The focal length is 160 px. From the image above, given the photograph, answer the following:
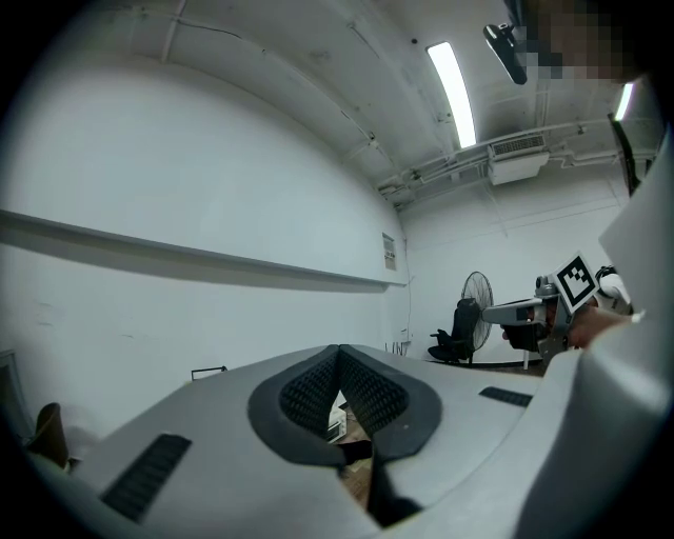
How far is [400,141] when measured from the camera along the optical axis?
1.727 meters

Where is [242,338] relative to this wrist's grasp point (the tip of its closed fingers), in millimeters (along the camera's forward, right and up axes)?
(796, -634, -412)

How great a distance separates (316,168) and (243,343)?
1.642 metres

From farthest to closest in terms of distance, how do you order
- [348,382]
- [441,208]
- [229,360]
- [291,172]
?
[441,208], [291,172], [229,360], [348,382]

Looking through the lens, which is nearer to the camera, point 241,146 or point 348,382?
point 348,382

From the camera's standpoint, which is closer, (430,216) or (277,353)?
(277,353)

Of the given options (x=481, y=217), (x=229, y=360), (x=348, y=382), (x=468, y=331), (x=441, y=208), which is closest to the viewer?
(x=348, y=382)

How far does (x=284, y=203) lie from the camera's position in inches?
44.14

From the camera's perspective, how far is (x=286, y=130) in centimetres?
121.3

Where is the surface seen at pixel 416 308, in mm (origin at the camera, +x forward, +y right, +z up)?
(2607, 1393, -728)

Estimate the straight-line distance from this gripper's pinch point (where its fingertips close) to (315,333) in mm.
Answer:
1358

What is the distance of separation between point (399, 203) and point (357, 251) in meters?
1.876

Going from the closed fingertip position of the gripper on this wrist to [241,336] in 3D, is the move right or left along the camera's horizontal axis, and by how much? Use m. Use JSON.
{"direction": "left", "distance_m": 0.639}

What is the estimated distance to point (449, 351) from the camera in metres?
1.826

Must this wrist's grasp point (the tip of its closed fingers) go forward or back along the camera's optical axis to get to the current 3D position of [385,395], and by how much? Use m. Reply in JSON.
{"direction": "back", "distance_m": 0.046}

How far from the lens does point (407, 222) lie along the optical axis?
293.8 cm

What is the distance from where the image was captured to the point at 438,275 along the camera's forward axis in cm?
245.1

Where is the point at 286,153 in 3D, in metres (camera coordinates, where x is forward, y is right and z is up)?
(1.189, -0.449, 1.017)

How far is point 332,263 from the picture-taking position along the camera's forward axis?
1.407m

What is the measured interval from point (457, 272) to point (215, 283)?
120.53 inches

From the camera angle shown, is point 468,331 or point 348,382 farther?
point 468,331

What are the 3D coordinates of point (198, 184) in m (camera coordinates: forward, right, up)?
(0.679, -0.804, 0.482)

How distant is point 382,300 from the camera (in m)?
2.302

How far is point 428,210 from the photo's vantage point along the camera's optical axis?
8.771 feet

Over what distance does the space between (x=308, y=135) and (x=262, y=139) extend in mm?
639

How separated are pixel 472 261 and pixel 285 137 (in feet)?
9.861

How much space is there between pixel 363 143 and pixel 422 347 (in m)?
3.227
